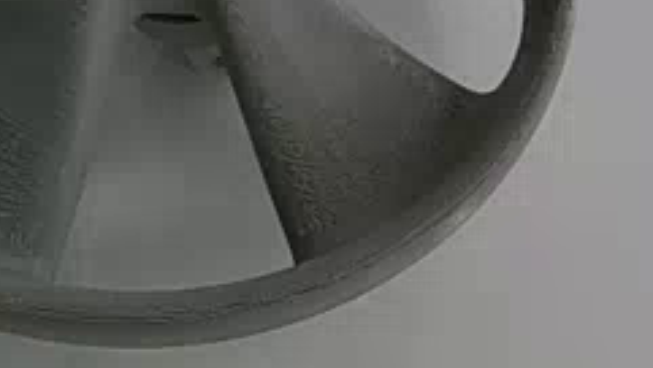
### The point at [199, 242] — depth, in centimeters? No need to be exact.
27 centimeters

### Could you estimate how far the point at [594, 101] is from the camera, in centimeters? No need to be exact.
28 centimeters

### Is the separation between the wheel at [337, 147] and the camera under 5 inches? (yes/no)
no

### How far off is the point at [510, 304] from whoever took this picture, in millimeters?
265 millimeters

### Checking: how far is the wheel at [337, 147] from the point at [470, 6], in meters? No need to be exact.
0.15 meters

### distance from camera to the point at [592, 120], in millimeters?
283 millimeters

